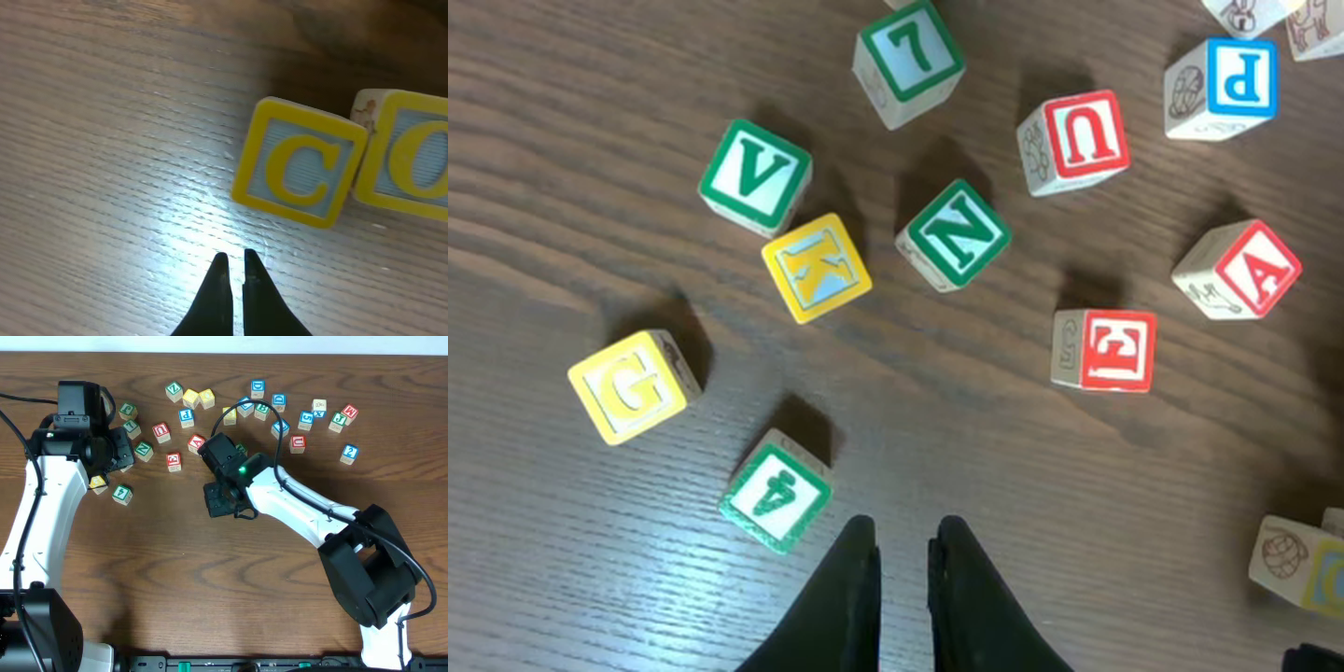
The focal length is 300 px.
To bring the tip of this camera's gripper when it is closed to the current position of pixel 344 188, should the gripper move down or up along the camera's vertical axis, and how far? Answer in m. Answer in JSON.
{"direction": "up", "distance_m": 0.029}

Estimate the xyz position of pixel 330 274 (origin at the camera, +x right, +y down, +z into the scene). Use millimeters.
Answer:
(42, 41, 118)

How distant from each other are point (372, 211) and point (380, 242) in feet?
0.04

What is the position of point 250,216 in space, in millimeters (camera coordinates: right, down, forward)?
(10, 19, 118)

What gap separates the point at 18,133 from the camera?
0.422 feet

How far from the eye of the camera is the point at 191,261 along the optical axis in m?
0.13

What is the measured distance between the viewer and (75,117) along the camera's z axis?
0.12 meters

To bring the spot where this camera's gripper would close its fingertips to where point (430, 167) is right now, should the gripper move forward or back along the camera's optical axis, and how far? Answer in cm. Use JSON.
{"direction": "back", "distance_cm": 2.1}

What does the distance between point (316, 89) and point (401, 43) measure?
0.097 ft

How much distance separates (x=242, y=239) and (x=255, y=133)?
5.6cm

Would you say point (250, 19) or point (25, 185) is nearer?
point (250, 19)

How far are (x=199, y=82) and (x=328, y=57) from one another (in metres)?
0.04

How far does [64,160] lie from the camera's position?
0.13 m

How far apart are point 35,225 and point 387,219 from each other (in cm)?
14.8

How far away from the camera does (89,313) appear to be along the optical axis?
0.475 feet

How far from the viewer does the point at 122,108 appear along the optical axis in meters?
0.12

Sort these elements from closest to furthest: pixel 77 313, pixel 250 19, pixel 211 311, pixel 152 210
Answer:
pixel 211 311, pixel 250 19, pixel 152 210, pixel 77 313

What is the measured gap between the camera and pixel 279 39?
3.99 inches

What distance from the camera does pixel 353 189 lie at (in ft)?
0.26

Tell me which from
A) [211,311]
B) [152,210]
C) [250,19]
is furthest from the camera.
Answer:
[152,210]

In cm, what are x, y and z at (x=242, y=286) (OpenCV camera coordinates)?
(0.4, 2.8, 7.1)

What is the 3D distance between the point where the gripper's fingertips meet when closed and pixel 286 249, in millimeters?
34

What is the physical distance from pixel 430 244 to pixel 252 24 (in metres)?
0.10

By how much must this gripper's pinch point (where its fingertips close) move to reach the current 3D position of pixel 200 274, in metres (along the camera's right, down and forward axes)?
(-0.011, 0.010, 0.034)

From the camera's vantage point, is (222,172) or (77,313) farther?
(77,313)

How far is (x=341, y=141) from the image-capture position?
0.250 ft

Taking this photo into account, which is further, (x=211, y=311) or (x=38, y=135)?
(x=38, y=135)
